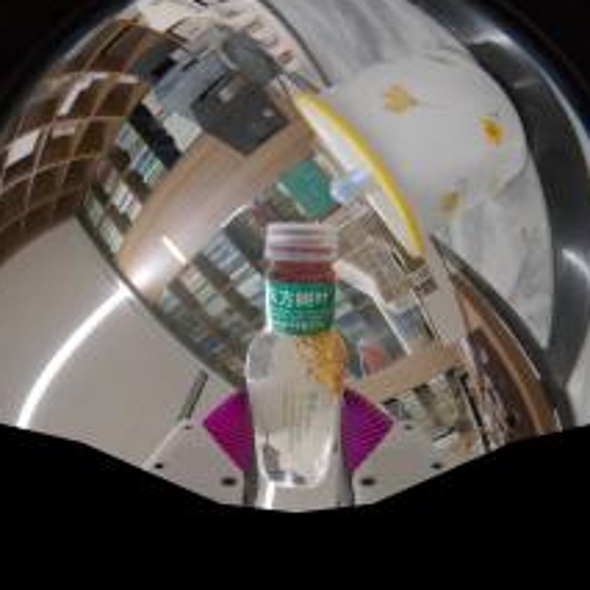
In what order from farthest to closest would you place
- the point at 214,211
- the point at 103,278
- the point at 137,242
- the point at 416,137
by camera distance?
the point at 103,278 → the point at 137,242 → the point at 214,211 → the point at 416,137

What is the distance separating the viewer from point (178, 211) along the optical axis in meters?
1.958

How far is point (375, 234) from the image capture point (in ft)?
1.472

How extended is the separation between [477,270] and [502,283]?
2.73 inches

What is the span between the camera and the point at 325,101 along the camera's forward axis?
66 mm

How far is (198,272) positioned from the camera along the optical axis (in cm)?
227.0

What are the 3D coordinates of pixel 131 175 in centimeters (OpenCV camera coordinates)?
(-175.2, -126.7, 189.4)

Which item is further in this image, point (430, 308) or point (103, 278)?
point (103, 278)

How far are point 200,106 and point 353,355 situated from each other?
266.5cm

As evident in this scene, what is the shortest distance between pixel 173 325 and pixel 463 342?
114.40 inches

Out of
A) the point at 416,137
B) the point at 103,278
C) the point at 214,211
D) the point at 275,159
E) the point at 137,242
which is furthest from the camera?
the point at 103,278

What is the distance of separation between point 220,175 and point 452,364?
11.092 ft

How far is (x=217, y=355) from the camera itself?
283.8 centimetres

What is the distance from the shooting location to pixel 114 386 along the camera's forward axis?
185.9 centimetres

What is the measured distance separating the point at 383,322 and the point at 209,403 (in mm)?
2304

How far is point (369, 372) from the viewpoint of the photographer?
2.729 m

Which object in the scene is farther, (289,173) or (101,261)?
(101,261)

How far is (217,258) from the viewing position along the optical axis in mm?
2170

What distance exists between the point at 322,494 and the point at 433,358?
7.549 feet

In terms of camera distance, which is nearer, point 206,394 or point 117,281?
point 117,281

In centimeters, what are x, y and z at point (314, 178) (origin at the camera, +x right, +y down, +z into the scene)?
(15.0, -90.3, 172.8)

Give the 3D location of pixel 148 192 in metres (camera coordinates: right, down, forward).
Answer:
(-1.570, -1.089, 2.061)

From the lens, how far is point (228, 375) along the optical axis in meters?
3.017
